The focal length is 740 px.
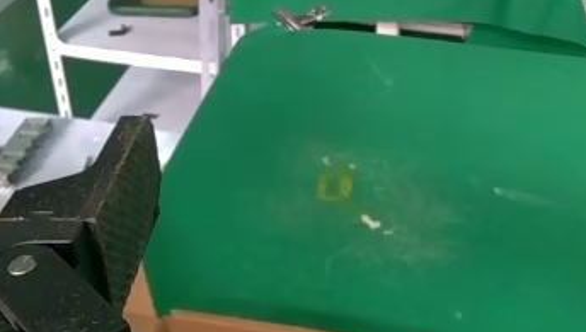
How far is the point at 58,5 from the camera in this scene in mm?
2379

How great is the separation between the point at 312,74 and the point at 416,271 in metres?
0.298

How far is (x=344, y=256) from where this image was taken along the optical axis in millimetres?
619

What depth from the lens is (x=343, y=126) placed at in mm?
749

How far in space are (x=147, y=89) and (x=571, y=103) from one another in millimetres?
1262

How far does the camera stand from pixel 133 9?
5.811ft

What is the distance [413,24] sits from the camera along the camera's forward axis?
141.0cm

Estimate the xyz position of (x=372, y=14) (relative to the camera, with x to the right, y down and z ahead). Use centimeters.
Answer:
(15.3, -29.2, 139.7)

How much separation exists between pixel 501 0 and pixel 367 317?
911 mm

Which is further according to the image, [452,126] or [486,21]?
[486,21]

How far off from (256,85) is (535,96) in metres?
0.305

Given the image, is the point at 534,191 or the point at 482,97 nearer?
the point at 534,191

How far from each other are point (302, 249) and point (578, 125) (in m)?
0.336

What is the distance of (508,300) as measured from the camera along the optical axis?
1.910 feet

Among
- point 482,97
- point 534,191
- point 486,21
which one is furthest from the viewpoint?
point 486,21

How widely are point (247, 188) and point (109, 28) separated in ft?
3.807

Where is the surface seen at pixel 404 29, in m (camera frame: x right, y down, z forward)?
(0.224, -0.272, 1.449)

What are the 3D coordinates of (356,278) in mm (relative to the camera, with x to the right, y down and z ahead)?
(52, 88, 600)

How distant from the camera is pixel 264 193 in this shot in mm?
676

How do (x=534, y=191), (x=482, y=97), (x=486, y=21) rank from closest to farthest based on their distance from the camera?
1. (x=534, y=191)
2. (x=482, y=97)
3. (x=486, y=21)

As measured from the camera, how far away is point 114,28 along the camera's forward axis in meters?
1.723

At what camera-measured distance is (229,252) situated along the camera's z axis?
2.039ft
